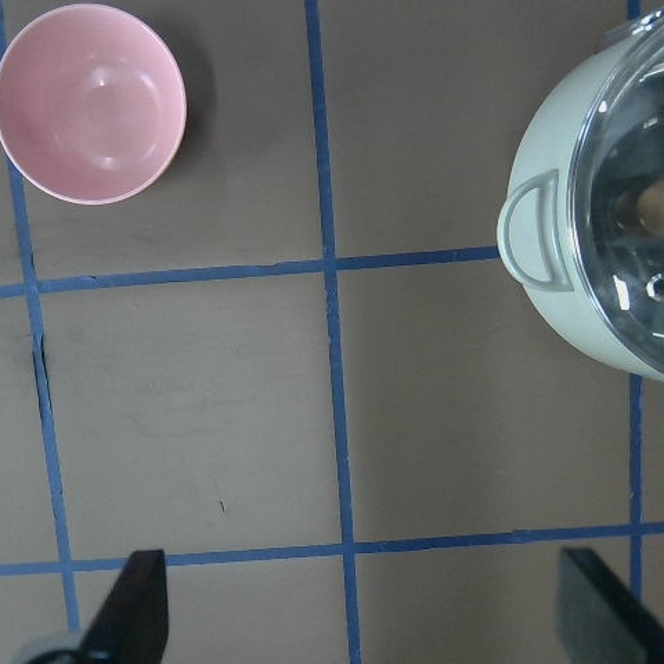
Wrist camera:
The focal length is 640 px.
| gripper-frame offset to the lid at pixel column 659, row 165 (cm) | 23.8 right; 14.6 up; 31.0 forward |
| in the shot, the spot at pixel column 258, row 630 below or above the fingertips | below |
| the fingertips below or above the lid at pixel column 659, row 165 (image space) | below |
